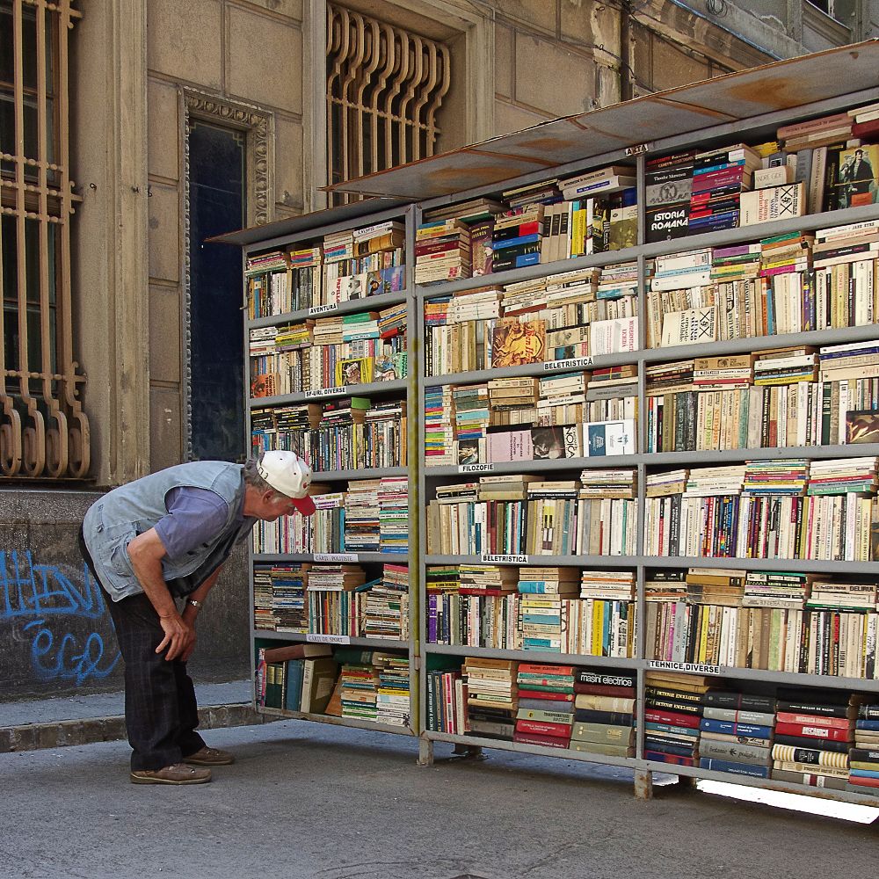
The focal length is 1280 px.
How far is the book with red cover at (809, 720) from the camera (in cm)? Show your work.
Edges: (776, 717), (852, 725)
Actual size ≈ 32.4 cm
Apparent size = √((852 - 776)² + (725 - 717)²) = 76 px
Distance = focal length · actual size / apparent size = 1280 · 32.4 / 76 = 545.7 cm
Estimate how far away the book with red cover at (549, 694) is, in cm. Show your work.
Edges: (517, 694), (574, 694)
Actual size ≈ 28.2 cm
Apparent size = 574 - 517 = 57 px
Distance = focal length · actual size / apparent size = 1280 · 28.2 / 57 = 633.3 cm
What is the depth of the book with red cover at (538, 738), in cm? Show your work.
Edges: (513, 735), (569, 743)
Actual size ≈ 27.8 cm
Apparent size = √((569 - 513)² + (743 - 735)²) = 57 px
Distance = focal length · actual size / apparent size = 1280 · 27.8 / 57 = 624.3 cm
